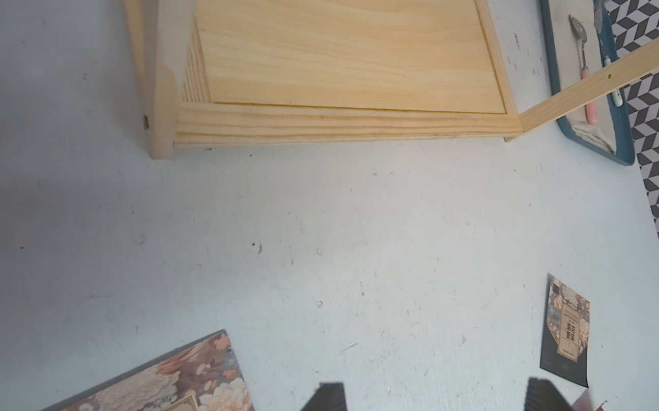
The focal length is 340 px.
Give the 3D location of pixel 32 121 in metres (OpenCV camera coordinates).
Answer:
(-0.126, -0.035, 0.191)

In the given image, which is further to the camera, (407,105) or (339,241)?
(407,105)

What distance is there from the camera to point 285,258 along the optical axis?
0.221 meters

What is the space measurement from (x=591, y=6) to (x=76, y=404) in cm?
70.9

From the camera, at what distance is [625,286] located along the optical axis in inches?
15.37

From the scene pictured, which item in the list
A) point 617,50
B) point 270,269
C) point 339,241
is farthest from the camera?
point 617,50

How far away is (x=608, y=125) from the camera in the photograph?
0.420 metres

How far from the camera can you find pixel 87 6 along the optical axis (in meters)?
0.209

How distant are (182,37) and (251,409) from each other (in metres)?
0.168

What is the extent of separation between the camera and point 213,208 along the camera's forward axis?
211 mm

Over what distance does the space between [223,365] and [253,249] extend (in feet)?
0.186

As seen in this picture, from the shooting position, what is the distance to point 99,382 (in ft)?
0.594

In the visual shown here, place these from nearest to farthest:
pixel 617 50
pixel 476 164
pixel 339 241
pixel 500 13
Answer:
pixel 339 241 < pixel 476 164 < pixel 500 13 < pixel 617 50

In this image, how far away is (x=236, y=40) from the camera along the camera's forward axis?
214mm

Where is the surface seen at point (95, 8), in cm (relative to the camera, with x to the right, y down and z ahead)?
(-11.4, -9.4, 21.0)

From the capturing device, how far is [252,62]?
0.215 meters

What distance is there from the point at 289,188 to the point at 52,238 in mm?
106

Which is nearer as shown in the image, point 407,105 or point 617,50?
point 407,105

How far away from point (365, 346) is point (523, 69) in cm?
36.1

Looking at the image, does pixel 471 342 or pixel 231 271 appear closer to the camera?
pixel 231 271

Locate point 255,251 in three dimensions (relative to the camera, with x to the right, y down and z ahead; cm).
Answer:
(-3.9, 2.5, 21.5)

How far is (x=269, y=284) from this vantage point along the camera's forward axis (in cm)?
21.4
